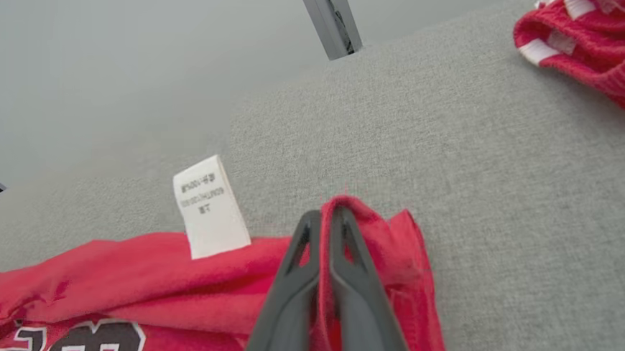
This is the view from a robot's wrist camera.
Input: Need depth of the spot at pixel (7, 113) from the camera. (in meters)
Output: 0.776 m
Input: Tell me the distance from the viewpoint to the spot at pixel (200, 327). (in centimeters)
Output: 14.9 cm
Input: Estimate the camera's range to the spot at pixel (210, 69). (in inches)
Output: 26.3 in
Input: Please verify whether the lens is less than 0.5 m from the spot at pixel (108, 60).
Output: no
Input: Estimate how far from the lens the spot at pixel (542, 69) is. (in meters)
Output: 0.202 m
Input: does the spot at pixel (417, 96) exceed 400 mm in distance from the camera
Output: no
